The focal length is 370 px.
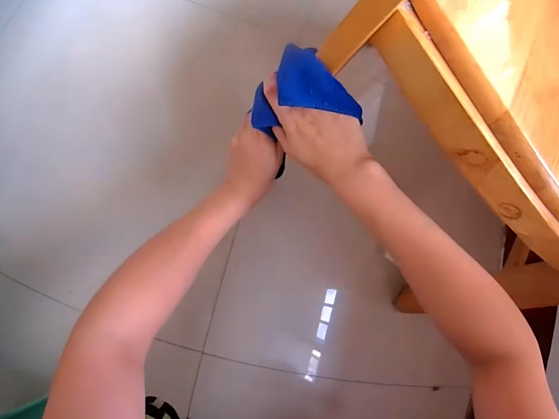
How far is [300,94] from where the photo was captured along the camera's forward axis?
328mm

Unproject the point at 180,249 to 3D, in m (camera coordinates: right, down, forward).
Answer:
(-0.094, 0.038, 0.336)

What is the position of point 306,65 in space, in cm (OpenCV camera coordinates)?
(2.3, -13.3, 31.8)

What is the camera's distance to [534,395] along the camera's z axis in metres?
0.21

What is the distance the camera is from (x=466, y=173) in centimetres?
29.5

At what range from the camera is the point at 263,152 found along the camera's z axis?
425mm

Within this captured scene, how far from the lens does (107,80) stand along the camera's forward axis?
56.5cm

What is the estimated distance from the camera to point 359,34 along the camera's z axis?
266mm

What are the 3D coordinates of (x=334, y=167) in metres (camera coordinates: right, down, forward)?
(0.053, -0.040, 0.351)

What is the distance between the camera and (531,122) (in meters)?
0.25

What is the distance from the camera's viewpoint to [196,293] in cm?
57.2

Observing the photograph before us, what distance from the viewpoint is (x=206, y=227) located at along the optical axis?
373 mm
